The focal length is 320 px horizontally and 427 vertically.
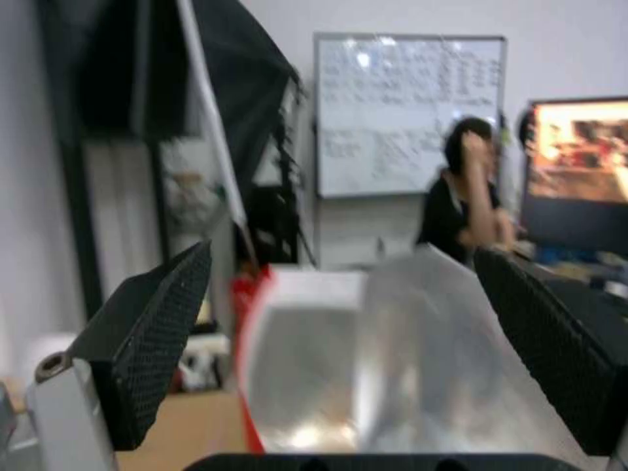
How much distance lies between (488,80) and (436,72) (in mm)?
427

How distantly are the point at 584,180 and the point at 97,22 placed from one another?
144.2cm

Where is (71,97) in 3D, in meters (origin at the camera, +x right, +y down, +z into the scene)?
(-0.513, -0.217, 0.660)

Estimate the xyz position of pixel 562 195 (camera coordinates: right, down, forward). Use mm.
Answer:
(848, -101, 1076)

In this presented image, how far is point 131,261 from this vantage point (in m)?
1.038

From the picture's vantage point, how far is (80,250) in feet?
2.367

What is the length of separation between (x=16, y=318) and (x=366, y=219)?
7.700 feet

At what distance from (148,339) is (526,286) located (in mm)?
104

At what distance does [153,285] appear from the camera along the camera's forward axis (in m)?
0.092

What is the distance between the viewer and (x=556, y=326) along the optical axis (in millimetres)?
78

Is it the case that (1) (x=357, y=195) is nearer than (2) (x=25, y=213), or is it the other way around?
(2) (x=25, y=213)

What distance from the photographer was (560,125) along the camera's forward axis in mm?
1060

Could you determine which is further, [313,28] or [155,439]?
[313,28]

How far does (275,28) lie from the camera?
2320 millimetres

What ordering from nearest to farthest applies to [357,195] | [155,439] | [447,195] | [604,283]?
[155,439] → [604,283] → [447,195] → [357,195]

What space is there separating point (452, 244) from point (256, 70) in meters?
1.066

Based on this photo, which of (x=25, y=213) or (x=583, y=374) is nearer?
(x=583, y=374)

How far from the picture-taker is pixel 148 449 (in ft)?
1.836

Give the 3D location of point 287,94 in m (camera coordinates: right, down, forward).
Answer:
(-0.111, -0.418, 1.258)

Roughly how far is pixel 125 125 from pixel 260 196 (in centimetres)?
180.1

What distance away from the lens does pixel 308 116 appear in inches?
96.30

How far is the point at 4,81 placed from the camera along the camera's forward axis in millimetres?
627

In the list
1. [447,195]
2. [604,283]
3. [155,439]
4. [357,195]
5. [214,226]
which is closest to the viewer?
[155,439]
